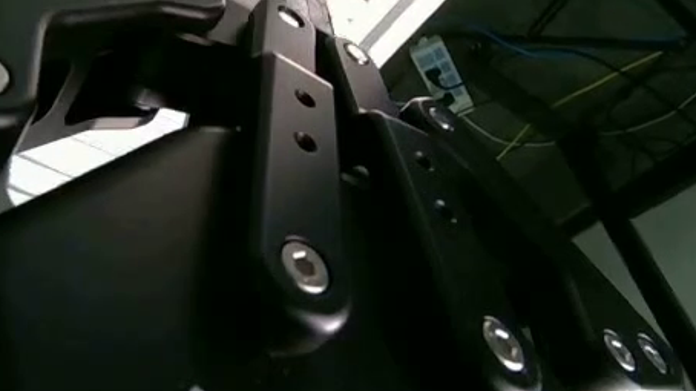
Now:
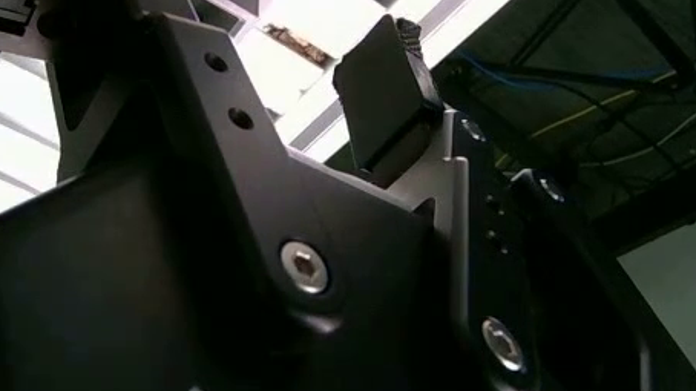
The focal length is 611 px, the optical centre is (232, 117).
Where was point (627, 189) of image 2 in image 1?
[650, 154]
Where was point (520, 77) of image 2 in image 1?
[538, 47]
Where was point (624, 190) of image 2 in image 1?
[647, 156]
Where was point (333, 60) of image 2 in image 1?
out of view
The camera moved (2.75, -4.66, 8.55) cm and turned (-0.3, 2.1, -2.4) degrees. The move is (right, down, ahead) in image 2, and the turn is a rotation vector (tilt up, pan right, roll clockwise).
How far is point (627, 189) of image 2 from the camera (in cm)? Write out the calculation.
In image 1: (650, 154)
Lens distortion: small
Corrected for the turn = (650, 154) rotated by (0.3, -2.1, 2.4) degrees = (616, 167)
Shift in y = 167 - 189 = -22 px
Pixels from centre = 167 - 117 = 50 px
Depth = (focal length × move down - pixels from centre × move ahead) / shift = (611 × (-4.66) - 50 × 8.55) / (-22) = (-2847.26 - 427.5) / (-22) = -3274.76 / (-22) = 148.9 cm
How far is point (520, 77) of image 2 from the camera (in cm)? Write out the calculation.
In image 1: (538, 47)
Lens distortion: small
Corrected for the turn = (538, 47) rotated by (0.3, -2.1, 2.4) degrees = (513, 57)
Shift in y = 57 - 77 = -20 px
Pixels from centre = 57 - 117 = -60 px
Depth = (focal length × move down - pixels from centre × move ahead) / shift = (611 × (-4.66) - (-60) × 8.55) / (-20) = (-2847.26 - (-513)) / (-20) = -2334.26 / (-20) = 116.7 cm
